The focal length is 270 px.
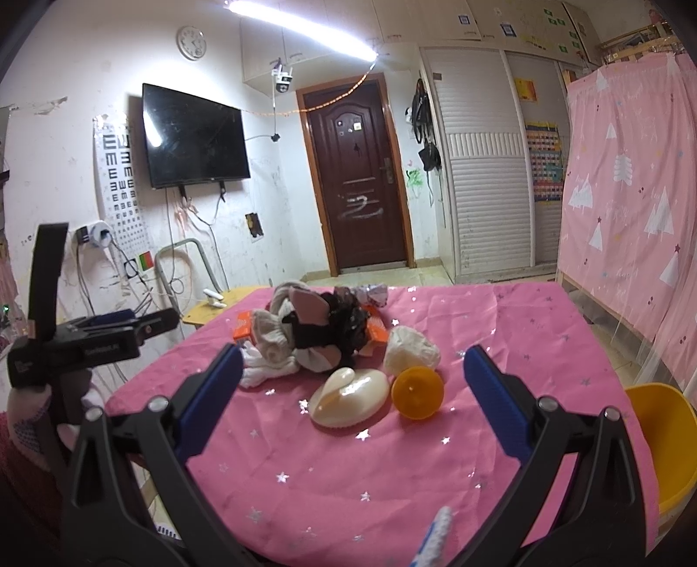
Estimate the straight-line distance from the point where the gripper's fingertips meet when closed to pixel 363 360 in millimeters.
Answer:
160

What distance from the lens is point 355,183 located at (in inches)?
103.15

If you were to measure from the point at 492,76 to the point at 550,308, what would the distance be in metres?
2.21

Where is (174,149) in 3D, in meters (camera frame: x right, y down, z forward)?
(-0.889, -0.626, 1.006)

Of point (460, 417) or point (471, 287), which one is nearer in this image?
point (460, 417)

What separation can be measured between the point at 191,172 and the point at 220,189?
1.159 feet

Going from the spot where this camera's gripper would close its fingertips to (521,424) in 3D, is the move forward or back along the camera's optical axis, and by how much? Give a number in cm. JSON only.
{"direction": "back", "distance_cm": 7.0}

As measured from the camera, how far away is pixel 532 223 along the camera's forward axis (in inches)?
72.62

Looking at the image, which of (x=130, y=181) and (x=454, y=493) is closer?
(x=454, y=493)

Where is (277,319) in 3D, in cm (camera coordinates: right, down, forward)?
(-8.3, 4.9, 28.7)

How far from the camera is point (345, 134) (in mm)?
2463

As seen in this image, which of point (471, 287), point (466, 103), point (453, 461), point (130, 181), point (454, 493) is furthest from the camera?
point (466, 103)

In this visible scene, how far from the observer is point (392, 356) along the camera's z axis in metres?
0.23

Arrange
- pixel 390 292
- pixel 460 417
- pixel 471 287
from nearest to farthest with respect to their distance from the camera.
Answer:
pixel 460 417 → pixel 471 287 → pixel 390 292

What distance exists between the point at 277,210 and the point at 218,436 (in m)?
2.40

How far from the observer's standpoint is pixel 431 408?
0.600ft

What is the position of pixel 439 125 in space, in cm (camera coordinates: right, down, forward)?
(64.8, -112.5, 171.7)

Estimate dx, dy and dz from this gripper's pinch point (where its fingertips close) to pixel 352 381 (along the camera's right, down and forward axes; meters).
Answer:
(-0.002, 0.051, 0.081)

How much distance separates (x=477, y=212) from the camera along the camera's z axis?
6.249ft

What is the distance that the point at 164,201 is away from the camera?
1028 mm

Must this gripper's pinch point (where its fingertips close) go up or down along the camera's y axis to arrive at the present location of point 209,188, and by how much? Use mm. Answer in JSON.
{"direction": "up", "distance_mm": 563}

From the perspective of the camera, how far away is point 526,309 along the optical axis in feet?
0.99

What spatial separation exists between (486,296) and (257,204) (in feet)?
6.62

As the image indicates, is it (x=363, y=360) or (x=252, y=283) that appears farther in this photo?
(x=252, y=283)

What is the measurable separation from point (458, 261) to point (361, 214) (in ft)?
3.69

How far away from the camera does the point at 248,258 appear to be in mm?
1823

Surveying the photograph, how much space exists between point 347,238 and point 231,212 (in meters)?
1.40
